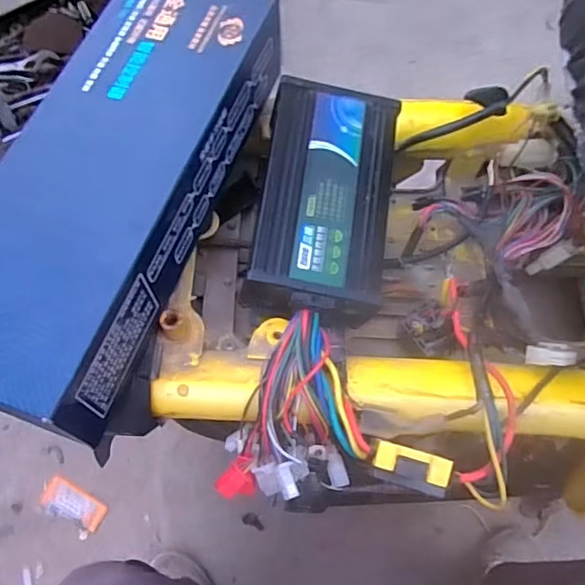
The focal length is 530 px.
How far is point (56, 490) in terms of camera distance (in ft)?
2.694

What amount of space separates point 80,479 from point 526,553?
27.35 inches

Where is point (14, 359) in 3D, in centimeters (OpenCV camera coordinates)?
(-13.5, 3.2, 24.7)

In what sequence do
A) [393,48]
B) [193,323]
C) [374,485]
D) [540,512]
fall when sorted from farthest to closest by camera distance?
[393,48] > [540,512] > [374,485] > [193,323]

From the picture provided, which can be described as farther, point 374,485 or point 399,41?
point 399,41

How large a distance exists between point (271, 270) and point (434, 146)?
0.640 feet

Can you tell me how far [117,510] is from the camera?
82.3 cm

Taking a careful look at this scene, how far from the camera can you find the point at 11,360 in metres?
0.246

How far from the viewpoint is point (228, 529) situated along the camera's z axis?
0.804 meters

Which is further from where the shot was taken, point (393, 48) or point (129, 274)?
point (393, 48)

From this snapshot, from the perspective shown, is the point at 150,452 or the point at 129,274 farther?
the point at 150,452

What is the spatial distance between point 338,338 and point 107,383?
14.0 cm

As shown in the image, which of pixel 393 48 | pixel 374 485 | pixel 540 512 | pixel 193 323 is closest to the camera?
pixel 193 323

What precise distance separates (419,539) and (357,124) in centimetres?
67.1

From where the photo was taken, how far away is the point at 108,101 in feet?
1.068

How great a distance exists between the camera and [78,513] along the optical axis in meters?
0.811

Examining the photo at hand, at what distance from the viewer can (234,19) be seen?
0.351 meters

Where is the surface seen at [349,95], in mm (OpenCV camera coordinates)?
(37, -131, 378)

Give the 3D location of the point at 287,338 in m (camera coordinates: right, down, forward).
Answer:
(-0.004, 0.029, 0.327)

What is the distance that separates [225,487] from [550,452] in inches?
20.50

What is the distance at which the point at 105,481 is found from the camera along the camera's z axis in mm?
841

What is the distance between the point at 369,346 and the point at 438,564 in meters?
0.562

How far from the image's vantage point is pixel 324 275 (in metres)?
0.331
